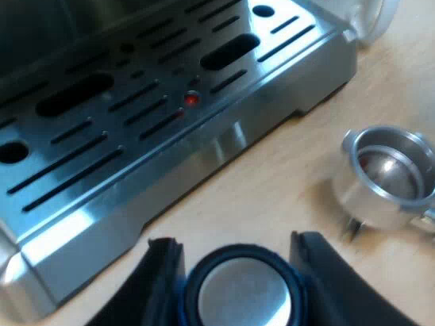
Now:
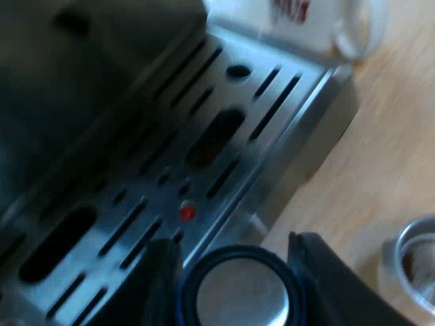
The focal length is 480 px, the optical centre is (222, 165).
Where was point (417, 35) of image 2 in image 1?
[419, 40]
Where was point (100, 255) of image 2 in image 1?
[109, 111]
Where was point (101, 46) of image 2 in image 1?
out of view
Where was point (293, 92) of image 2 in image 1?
[304, 37]
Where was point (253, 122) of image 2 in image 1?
[265, 49]
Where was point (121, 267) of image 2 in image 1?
[125, 124]
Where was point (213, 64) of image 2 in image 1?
[244, 0]
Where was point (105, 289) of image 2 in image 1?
[105, 135]
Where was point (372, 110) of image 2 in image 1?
[365, 85]
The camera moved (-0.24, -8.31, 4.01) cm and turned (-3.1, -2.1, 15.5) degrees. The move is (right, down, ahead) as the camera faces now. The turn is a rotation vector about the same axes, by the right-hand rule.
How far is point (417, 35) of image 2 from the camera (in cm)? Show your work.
Same point in image 1: (419, 40)
Lens distortion: small
With the camera's turn undone = (419, 40) rotated by (3.1, 2.1, -15.5) degrees = (398, -42)
Parallax in y = -42 - 35 = -77 px
Pixels from centre = -42 - 165 = -207 px
Depth = (focal length * move down - pixels from centre * move ahead) / parallax = (480 * (-8.31) - (-207) * 4.01) / (-77) = (-3988.8 - (-830.07)) / (-77) = -3158.73 / (-77) = 41.0 cm
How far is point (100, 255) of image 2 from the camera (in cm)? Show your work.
Same point in image 1: (109, 111)
Lens distortion: small
With the camera's turn undone = (109, 111) rotated by (3.1, 2.1, -15.5) degrees = (113, 115)
Parallax in y = 115 - 255 = -140 px
Pixels from centre = 115 - 165 = -50 px
Depth = (focal length * move down - pixels from centre * move ahead) / parallax = (480 * (-8.31) - (-50) * 4.01) / (-140) = (-3988.8 - (-200.5)) / (-140) = -3788.3 / (-140) = 27.1 cm
